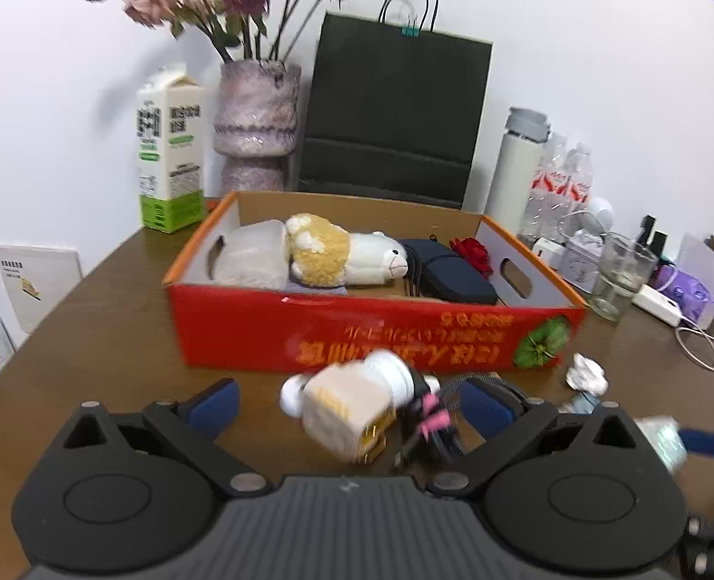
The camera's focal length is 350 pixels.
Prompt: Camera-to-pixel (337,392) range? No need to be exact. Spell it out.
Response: Eighteen centimetres.

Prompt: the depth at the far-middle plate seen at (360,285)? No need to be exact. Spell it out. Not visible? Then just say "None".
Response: None

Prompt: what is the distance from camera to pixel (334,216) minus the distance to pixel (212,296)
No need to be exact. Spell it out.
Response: Twenty-two centimetres.

